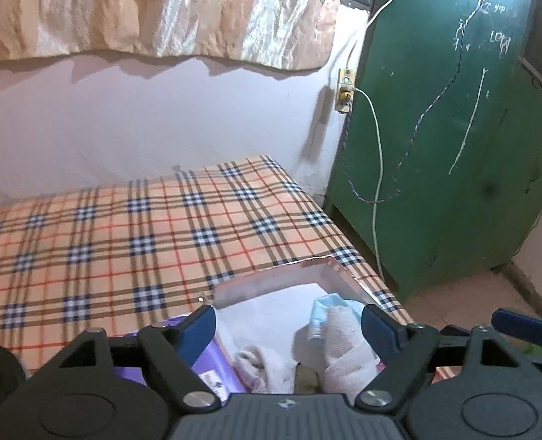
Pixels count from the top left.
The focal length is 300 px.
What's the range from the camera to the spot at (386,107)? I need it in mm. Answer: 886 millimetres
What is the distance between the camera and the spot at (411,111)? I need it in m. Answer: 0.786 metres
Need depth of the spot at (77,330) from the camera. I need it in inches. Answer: 10.9 inches
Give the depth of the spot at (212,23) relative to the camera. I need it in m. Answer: 0.747 metres
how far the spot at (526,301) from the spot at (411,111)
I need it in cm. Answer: 112.2 centimetres
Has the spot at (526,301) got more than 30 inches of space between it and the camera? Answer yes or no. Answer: yes
